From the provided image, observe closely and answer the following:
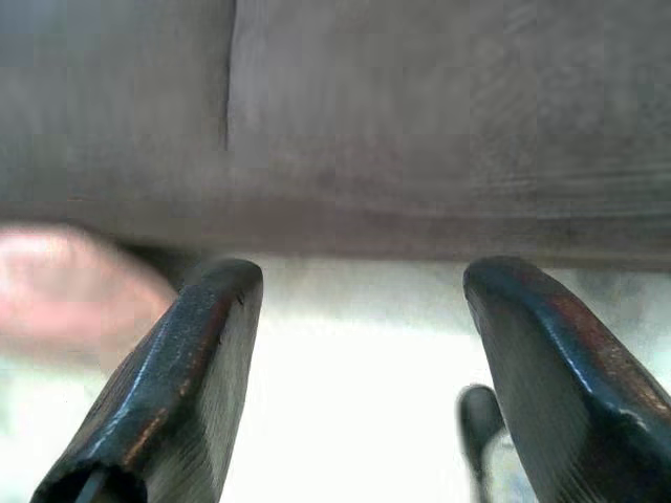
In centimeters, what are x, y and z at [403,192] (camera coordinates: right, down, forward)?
(5.4, -4.6, 34.7)

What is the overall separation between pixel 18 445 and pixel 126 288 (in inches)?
20.57

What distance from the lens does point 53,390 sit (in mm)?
834

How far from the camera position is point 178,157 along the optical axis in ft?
1.251

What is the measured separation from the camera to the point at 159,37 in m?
0.372

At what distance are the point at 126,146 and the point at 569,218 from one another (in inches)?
15.24

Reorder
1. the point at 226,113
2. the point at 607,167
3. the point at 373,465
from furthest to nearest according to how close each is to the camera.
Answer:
the point at 373,465
the point at 226,113
the point at 607,167

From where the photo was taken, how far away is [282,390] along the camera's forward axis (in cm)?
68.9

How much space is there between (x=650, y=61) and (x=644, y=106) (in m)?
0.027

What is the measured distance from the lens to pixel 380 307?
696 millimetres

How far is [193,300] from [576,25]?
31.1 cm

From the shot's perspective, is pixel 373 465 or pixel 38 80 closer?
pixel 38 80

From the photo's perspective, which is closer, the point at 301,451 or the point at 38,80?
the point at 38,80

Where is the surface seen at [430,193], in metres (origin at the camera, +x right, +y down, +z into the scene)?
(0.075, -0.044, 0.343)

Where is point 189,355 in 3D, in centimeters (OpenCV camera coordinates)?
(-2.1, 1.5, 6.1)

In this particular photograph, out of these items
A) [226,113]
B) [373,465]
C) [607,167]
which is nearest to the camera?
[607,167]

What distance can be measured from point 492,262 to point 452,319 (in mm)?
584

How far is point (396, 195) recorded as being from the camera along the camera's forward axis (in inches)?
13.85

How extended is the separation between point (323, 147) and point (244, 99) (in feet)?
0.264

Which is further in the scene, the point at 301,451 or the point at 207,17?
the point at 301,451

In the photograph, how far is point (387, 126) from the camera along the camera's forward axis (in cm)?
31.8

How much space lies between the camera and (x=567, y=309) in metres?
0.069

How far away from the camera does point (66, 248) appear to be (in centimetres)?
49.3
